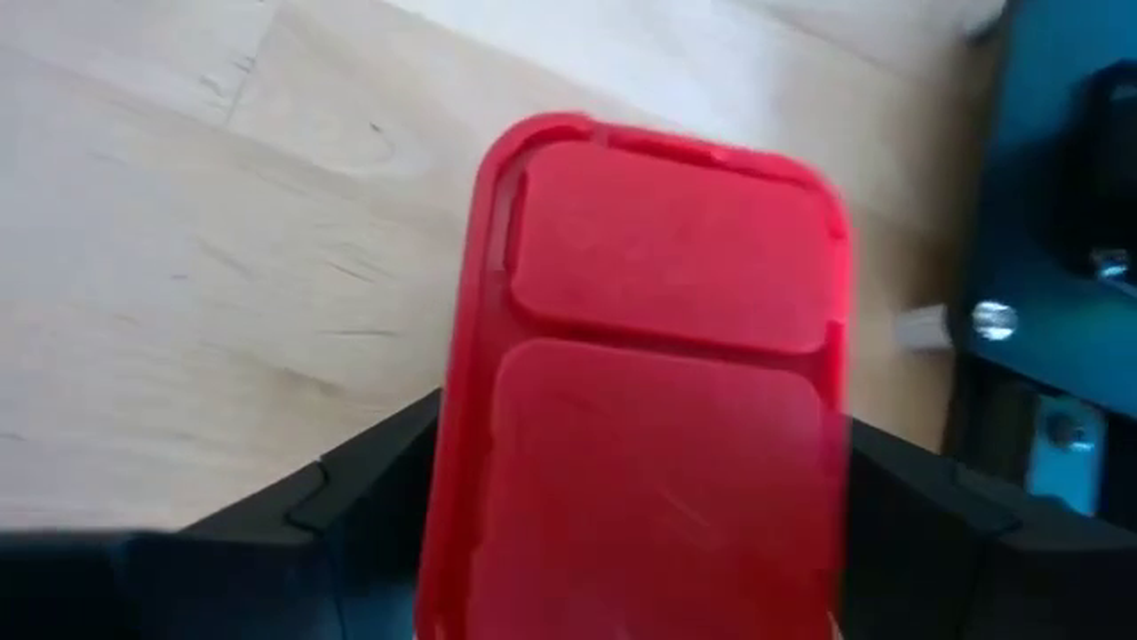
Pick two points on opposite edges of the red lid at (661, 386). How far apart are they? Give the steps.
Real span ≈ 4.8 cm
Endpoints: (450, 375), (840, 396)
Span in the image = √((840 - 450)² + (396 - 375)²) = 391 px
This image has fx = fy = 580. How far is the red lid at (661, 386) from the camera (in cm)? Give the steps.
Depth = focal length × real span / span in the image = 580 × 4.8 / 391 = 7.1 cm
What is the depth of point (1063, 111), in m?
0.154
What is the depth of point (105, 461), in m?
0.121
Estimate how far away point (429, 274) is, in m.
0.140
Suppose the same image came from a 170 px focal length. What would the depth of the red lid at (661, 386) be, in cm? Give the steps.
Depth = focal length × real span / span in the image = 170 × 4.8 / 391 = 2.1 cm
